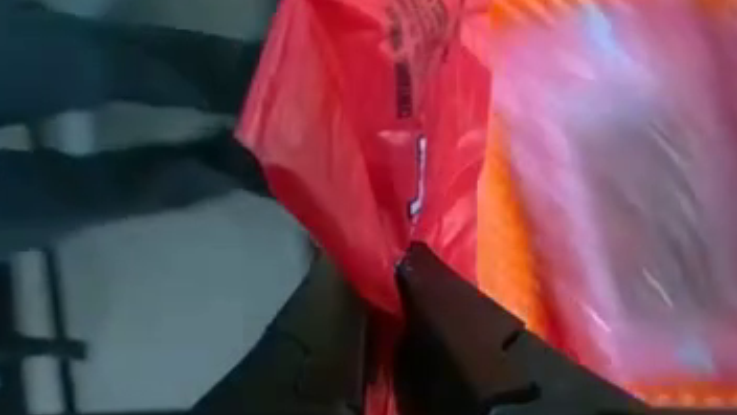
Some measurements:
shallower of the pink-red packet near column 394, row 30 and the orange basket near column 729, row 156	The pink-red packet.
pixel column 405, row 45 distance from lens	8.6 cm.
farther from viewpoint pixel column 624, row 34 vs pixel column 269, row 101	Pixel column 624, row 34.
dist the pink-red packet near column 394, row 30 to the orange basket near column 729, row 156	16.1 cm.
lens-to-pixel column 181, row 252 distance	147.9 cm.
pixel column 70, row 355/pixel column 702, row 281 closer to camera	Pixel column 702, row 281.
